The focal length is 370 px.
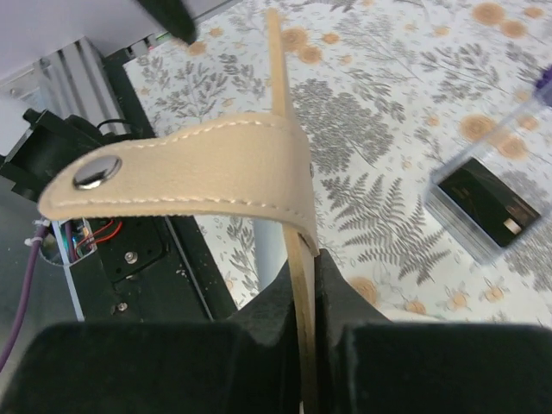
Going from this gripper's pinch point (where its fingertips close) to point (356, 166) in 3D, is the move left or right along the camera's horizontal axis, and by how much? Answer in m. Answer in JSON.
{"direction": "right", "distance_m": 0.080}

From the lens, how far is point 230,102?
1.657 feet

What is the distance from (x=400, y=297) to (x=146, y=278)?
0.276 meters

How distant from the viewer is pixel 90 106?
55.3cm

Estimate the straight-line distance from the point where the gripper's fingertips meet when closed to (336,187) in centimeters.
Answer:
28.2

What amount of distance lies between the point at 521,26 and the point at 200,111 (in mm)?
432

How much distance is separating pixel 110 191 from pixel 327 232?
34.4cm

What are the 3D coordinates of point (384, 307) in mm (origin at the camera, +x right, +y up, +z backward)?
(108, -100, -360)

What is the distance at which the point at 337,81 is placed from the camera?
0.478 metres

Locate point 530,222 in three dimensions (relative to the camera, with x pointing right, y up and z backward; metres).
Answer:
(0.230, -0.014, -0.314)

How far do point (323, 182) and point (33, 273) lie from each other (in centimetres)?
35.6

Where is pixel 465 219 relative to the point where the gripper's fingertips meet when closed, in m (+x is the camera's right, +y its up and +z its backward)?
(0.162, 0.008, -0.183)

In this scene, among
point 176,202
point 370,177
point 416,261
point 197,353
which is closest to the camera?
point 197,353

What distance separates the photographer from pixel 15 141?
33.5 centimetres

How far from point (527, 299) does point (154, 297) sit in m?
0.381

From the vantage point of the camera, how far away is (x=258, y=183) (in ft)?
0.232

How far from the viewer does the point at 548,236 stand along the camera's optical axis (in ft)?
1.140

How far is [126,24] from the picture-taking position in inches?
24.76

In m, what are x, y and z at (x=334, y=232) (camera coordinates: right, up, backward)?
(0.064, -0.028, -0.402)

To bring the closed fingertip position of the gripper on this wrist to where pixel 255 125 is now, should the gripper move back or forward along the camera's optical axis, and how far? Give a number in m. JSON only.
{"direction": "back", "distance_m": 0.072}

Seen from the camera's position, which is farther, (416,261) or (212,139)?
(416,261)

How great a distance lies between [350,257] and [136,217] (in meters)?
0.255

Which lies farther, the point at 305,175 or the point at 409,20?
the point at 409,20

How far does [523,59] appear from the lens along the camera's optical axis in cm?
43.0

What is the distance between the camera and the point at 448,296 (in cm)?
34.9

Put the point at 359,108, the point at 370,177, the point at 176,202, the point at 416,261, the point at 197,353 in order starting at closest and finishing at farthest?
the point at 197,353 → the point at 176,202 → the point at 416,261 → the point at 370,177 → the point at 359,108

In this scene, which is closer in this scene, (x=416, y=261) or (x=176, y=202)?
(x=176, y=202)
